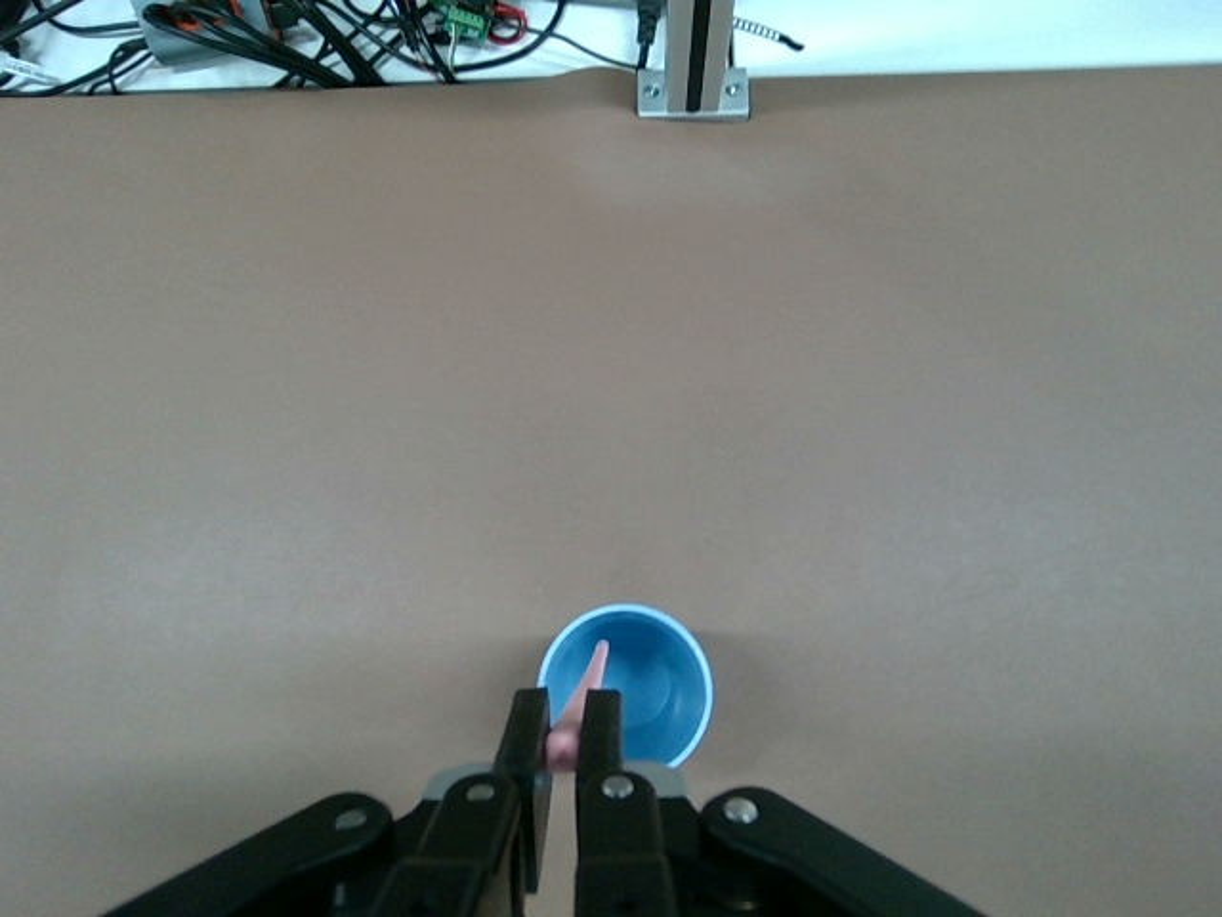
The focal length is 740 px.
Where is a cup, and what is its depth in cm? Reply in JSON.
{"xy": [652, 686], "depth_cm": 39.1}
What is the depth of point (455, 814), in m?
0.111
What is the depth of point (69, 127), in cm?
54.7
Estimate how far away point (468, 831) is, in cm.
10.6
